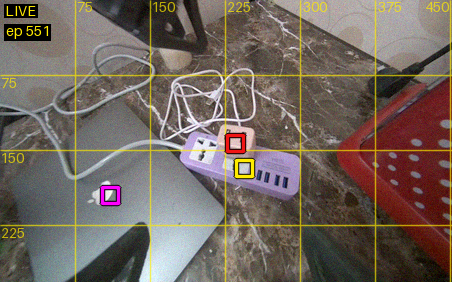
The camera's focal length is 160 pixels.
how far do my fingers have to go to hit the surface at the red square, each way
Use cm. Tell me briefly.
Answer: Approximately 1.0 centimeters right, 0.8 centimeters up and 9.0 centimeters forward.
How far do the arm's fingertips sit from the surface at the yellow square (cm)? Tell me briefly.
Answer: Roughly 11.3 centimeters.
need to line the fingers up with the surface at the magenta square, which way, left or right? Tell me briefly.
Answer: My answer: left.
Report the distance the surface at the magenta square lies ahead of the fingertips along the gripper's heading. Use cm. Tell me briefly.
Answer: Something like 10.7 centimeters.
